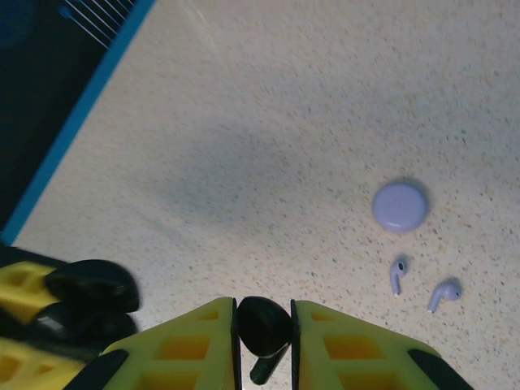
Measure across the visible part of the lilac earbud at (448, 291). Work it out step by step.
True span ≈ 2.8 cm
Edges: (430, 301), (460, 285)
Span in pixels = √((460 - 430)² + (301 - 285)²) = 34 px
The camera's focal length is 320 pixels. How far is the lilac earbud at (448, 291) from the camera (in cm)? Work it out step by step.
Distance from the camera = focal length × true span / span in pixels = 320 × 2.8 / 34 = 26.4 cm
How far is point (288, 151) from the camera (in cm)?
39.0
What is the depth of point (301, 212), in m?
0.357
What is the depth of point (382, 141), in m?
0.345
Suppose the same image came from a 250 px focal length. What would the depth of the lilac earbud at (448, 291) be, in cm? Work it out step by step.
Distance from the camera = focal length × true span / span in pixels = 250 × 2.8 / 34 = 20.6 cm
